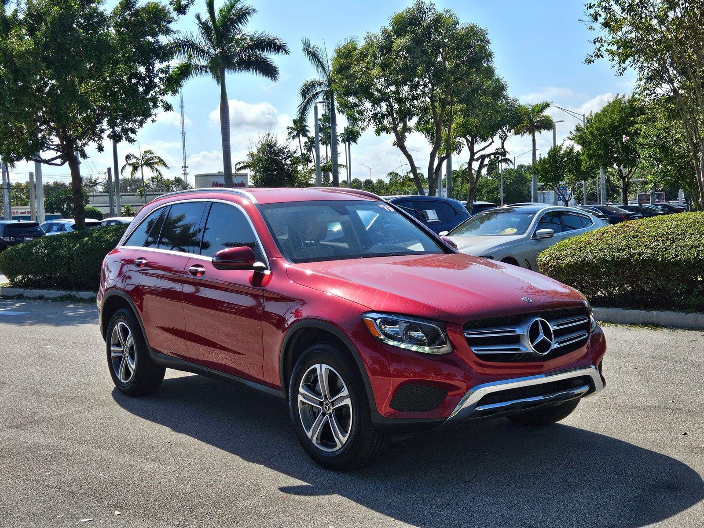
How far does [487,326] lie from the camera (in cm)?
416

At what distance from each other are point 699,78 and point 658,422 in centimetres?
977

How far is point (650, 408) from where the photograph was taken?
5715 millimetres

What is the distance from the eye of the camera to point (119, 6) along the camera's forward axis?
20.4 metres

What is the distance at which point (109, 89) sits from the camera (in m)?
20.0

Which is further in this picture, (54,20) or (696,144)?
(54,20)

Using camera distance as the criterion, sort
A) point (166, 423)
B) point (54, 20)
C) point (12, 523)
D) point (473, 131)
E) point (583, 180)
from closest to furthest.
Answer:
point (12, 523) → point (166, 423) → point (54, 20) → point (473, 131) → point (583, 180)

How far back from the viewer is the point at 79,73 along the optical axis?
18.6m

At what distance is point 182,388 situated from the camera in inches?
273

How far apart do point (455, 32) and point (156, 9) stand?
10507 mm

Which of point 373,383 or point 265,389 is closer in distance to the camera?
point 373,383

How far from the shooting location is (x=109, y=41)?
19.2 meters

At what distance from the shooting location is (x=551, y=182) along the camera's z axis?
200 ft

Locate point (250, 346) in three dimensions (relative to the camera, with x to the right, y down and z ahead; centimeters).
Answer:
(-69, 55, 501)

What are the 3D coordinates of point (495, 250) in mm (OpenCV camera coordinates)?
(2328, -225, 12078)

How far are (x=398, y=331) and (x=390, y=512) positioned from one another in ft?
3.10

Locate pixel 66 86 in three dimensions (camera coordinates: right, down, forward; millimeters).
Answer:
(-7077, -4407, 18453)

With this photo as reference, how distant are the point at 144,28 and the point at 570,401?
18.8m

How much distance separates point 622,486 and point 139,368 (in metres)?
3.97

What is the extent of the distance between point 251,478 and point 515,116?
37.5 meters

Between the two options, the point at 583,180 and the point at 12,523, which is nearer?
the point at 12,523

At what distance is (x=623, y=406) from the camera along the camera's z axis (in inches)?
229

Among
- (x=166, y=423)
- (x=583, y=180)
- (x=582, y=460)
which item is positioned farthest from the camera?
(x=583, y=180)
